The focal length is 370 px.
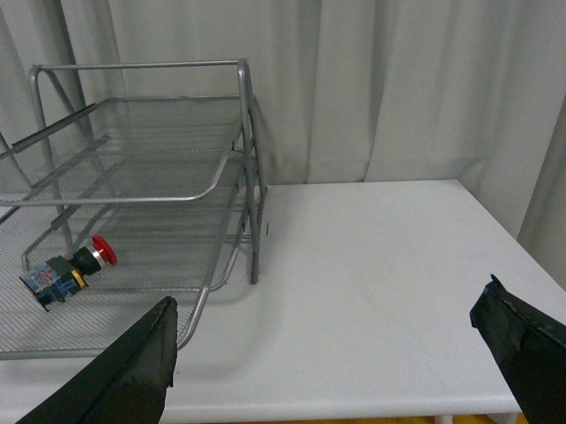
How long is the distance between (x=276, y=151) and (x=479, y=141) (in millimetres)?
385

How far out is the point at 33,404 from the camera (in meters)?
0.358

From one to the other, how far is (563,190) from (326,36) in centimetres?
49.9

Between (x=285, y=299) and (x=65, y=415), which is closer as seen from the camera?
(x=65, y=415)

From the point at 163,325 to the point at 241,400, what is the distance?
0.307 m

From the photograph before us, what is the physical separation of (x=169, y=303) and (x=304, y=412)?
30.3 centimetres

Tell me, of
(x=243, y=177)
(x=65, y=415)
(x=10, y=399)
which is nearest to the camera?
(x=65, y=415)

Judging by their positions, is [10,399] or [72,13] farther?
[72,13]

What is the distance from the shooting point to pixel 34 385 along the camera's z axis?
374 millimetres

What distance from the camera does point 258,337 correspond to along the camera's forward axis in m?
0.420

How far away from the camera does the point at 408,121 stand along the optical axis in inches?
26.49

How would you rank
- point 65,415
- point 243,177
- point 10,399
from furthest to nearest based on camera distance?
point 243,177, point 10,399, point 65,415

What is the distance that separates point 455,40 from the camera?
59.5cm

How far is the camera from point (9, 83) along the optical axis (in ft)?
2.059

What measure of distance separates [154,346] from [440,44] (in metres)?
0.672

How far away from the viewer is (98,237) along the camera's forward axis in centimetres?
38.7

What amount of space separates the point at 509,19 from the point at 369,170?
1.078 feet

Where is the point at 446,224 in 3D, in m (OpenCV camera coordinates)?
(0.273, 0.021, 0.612)

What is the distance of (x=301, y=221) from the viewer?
2.069 ft

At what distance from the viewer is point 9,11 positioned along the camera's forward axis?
0.562m

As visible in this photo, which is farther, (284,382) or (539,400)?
(284,382)

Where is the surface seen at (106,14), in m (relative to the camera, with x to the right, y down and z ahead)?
(-0.276, -0.308, 0.572)

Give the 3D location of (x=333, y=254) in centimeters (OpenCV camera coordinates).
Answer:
(7.6, 6.3, 55.1)
